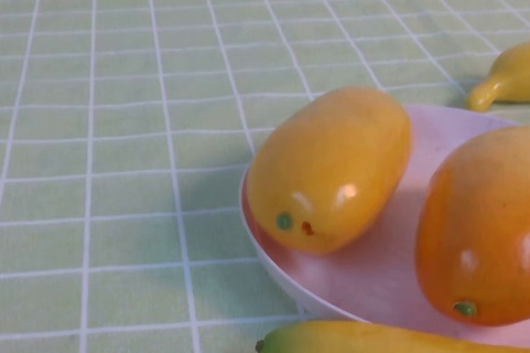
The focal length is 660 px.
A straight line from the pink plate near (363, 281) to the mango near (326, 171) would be two inches long.
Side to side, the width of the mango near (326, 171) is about two inches.
